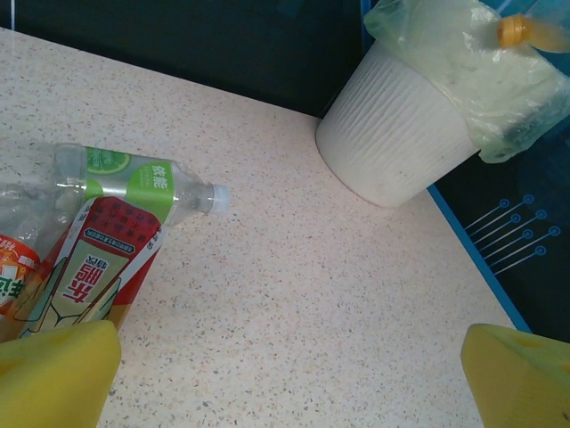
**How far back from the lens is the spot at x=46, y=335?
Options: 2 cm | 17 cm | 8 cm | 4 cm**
8 cm

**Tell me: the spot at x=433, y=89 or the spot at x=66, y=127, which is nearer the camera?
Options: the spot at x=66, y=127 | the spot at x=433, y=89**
the spot at x=66, y=127

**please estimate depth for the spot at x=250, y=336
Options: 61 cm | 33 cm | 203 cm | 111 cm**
33 cm

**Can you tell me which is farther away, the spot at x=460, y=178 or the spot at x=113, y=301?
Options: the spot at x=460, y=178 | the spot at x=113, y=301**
the spot at x=460, y=178

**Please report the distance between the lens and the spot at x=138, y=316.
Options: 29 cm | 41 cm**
29 cm

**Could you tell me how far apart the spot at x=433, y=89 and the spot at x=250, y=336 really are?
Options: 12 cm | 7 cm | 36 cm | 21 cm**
36 cm

